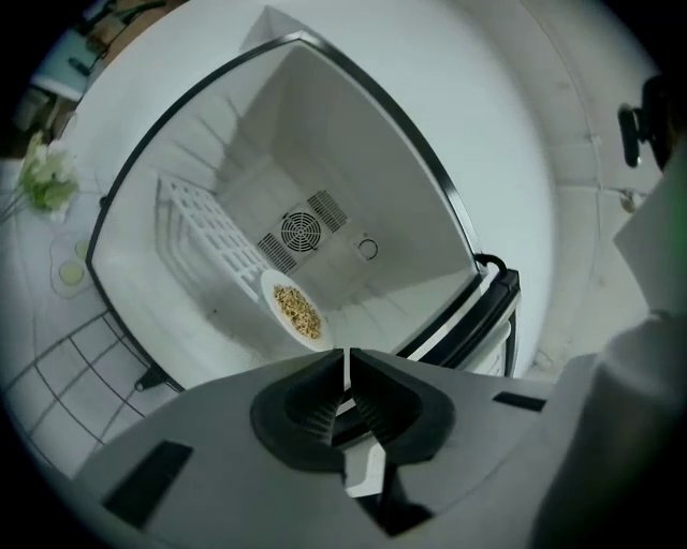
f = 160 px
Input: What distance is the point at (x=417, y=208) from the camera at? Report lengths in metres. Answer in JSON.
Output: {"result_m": 0.186}
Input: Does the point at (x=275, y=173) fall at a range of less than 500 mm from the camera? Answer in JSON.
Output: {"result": true}
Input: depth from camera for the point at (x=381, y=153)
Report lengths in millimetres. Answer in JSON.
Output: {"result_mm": 161}
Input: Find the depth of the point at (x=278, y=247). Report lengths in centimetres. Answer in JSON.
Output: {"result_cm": 31.6}
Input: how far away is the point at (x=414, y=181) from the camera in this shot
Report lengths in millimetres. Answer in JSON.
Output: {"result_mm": 159}
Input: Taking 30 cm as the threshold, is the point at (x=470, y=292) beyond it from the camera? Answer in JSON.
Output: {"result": false}
